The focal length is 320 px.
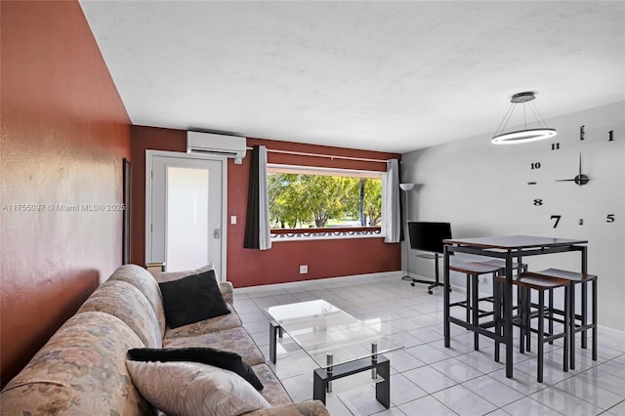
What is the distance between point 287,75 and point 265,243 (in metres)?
2.77

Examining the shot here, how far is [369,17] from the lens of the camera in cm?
184

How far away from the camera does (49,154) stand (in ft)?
4.27

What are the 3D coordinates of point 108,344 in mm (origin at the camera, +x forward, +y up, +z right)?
(1159, -487, -728)

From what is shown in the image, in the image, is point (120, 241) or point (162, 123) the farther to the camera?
point (162, 123)

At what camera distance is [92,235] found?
2.06 meters

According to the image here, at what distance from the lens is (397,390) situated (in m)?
2.36

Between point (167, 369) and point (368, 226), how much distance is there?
5828 millimetres

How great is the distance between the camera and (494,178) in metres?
4.55

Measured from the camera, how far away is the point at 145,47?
86.0 inches

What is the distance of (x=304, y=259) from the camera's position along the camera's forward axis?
17.7 ft

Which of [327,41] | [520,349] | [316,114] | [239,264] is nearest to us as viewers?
[327,41]

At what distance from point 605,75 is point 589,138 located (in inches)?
44.0

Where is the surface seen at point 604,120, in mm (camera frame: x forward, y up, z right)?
(3420, 922, 3076)

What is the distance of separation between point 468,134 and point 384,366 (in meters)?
3.78

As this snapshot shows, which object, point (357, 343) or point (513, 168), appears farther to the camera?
point (513, 168)

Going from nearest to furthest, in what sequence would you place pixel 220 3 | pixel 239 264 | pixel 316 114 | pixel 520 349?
1. pixel 220 3
2. pixel 520 349
3. pixel 316 114
4. pixel 239 264

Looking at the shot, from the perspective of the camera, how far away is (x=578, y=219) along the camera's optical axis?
3629mm

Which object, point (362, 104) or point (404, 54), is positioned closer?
point (404, 54)

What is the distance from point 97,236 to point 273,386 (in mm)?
1569

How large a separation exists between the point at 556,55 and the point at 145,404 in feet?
10.2

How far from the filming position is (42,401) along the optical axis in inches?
31.5

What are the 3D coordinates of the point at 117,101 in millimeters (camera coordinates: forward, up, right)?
(2979, 983, -1791)
